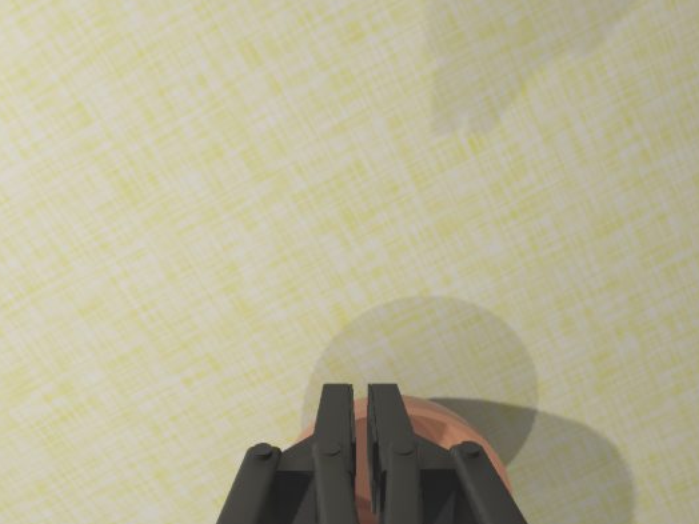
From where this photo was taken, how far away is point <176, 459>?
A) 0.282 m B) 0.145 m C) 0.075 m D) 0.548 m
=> A
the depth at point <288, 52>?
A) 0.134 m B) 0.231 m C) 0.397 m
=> B
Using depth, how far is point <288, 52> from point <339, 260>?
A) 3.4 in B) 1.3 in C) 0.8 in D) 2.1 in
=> A
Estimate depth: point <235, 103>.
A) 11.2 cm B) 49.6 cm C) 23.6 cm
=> C
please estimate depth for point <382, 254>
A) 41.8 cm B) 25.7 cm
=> B
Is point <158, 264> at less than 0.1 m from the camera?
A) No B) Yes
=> A
